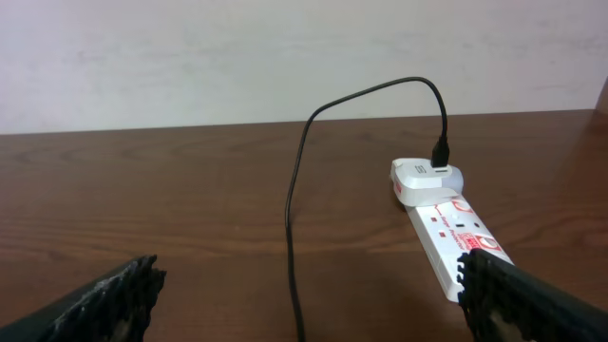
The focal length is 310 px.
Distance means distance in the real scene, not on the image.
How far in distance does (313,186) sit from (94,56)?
0.48 metres

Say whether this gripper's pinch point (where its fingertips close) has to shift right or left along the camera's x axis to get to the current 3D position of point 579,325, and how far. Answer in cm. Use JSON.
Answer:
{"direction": "right", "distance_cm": 5.2}

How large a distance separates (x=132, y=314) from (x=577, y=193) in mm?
496

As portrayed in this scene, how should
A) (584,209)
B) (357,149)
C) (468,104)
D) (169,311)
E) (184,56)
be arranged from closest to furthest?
1. (169,311)
2. (584,209)
3. (357,149)
4. (184,56)
5. (468,104)

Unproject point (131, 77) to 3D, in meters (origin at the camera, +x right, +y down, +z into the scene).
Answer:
(-0.321, -0.175, 0.580)

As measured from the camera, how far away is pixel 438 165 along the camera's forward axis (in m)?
0.34

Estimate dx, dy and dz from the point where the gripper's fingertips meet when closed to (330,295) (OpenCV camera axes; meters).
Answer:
(0.027, 0.080, 0.184)

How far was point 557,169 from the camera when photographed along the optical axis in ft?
1.42

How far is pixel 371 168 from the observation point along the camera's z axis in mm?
456

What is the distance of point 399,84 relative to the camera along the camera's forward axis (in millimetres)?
583

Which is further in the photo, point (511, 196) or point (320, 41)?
point (320, 41)

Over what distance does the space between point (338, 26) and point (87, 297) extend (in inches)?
21.73

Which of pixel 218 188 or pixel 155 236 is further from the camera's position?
pixel 218 188

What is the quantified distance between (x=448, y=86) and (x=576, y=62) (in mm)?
227

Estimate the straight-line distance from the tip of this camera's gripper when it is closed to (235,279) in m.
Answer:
0.23

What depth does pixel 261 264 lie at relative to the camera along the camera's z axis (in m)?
0.31

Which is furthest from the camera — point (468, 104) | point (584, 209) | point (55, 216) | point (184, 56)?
point (468, 104)

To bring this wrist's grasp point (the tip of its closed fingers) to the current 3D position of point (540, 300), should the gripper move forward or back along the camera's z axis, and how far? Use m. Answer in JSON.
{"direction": "back", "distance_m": 0.028}

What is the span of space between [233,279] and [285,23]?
43.0 cm

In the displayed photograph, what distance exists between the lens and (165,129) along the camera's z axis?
2.045ft

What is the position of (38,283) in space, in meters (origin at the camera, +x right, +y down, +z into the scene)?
(-0.264, 0.115, 0.308)

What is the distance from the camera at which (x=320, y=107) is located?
0.58 meters

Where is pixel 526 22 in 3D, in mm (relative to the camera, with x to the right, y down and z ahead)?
(389, -254, 526)

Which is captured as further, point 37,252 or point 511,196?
point 511,196

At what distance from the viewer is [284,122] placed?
62.5 centimetres

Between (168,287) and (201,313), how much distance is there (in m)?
0.05

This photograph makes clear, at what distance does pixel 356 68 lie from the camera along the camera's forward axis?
569 millimetres
